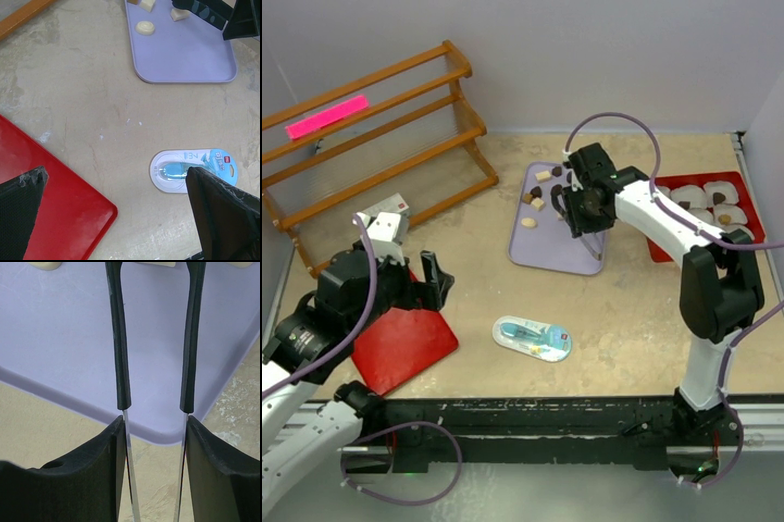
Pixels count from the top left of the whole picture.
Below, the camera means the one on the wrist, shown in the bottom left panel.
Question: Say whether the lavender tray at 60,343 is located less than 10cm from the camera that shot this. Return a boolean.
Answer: false

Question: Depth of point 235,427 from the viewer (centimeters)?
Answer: 23.2cm

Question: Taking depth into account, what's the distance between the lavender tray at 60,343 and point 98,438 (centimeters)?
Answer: 13.5cm

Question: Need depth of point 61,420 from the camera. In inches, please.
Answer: 9.9in

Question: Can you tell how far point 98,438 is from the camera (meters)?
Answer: 0.106m

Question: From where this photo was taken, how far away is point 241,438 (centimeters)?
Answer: 23.6cm

